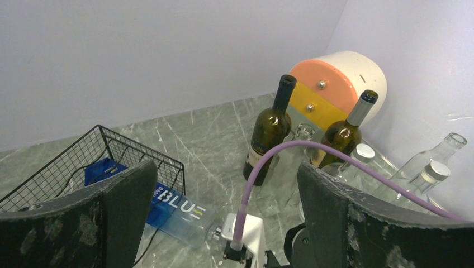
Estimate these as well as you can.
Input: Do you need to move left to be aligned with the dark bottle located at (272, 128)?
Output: No.
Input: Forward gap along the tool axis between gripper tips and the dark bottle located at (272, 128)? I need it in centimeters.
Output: 23.6
